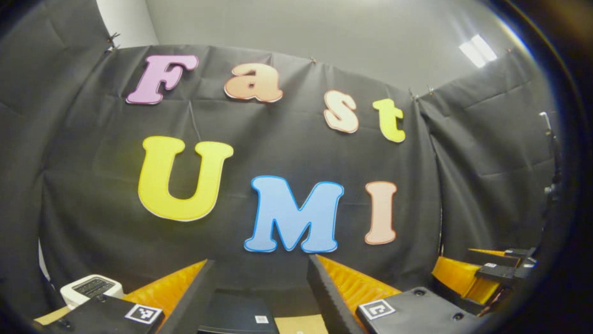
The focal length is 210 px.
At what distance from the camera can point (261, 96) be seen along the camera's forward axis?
2.567ft

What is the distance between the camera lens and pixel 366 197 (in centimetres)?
80.8

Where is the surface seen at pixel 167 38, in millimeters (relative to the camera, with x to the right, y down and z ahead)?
(-1466, -1843, 1655)

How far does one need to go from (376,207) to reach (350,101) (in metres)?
0.55

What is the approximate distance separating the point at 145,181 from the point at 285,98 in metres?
0.66

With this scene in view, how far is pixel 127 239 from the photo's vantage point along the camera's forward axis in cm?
48.4

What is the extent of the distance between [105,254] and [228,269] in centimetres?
48.8

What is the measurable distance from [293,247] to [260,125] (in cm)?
52.6

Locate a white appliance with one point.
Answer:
(90, 288)

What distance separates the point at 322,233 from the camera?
71.7cm

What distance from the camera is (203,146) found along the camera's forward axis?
662 mm

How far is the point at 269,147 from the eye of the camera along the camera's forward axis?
0.74 m

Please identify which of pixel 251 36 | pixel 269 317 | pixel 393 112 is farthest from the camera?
pixel 251 36

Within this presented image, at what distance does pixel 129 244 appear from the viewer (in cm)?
48.3

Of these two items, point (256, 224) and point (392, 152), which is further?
point (392, 152)

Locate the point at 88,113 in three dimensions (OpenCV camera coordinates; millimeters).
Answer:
(-873, -277, 500)

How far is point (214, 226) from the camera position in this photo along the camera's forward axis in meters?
0.61

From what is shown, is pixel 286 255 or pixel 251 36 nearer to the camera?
pixel 286 255
